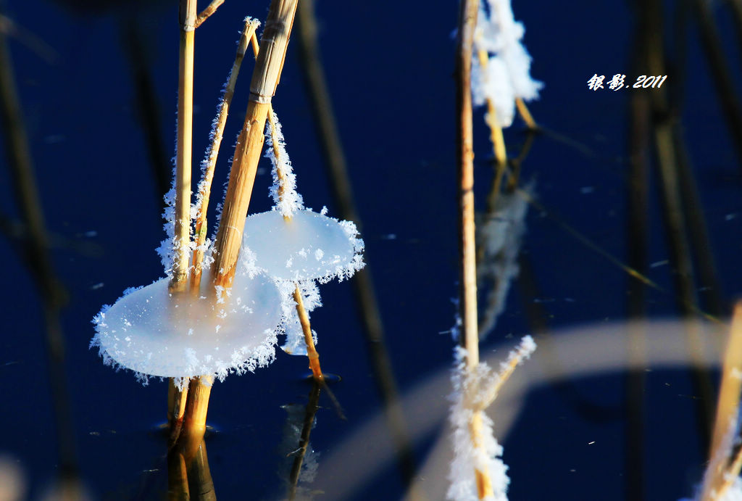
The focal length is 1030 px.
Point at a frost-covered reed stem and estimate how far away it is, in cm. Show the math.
Pixel: (288, 217)
Edge pixels: (255, 36), (317, 381)
Apparent size = sqrt((317 - 255)^2 + (381 - 36)^2) = 351 px
Physical size: about 11.1 cm
Distance = focal length * physical size / apparent size = 1030 * 11.1 / 351 = 32.6 cm
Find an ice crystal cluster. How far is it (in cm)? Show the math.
Pixel: (240, 307)
Edge pixels: (115, 367), (348, 222)
Apparent size = sqrt((348 - 115)^2 + (367 - 222)^2) = 274 px
Physical size: about 7.0 cm
Distance = focal length * physical size / apparent size = 1030 * 7.0 / 274 = 26.3 cm
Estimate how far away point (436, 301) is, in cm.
39.7
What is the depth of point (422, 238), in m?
0.440
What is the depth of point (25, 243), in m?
0.421
